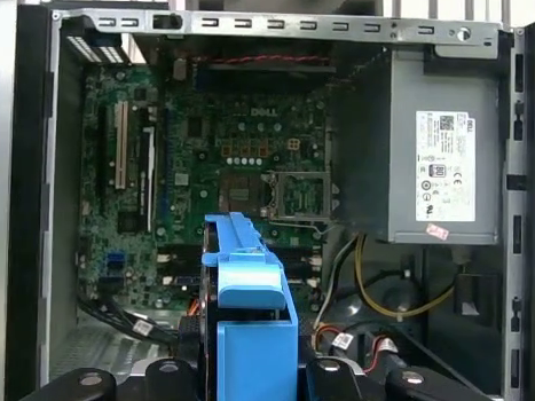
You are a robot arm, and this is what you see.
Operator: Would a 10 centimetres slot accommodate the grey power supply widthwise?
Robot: no
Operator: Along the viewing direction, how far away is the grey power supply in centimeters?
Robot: ~32.0 centimetres
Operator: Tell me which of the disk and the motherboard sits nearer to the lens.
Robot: the disk
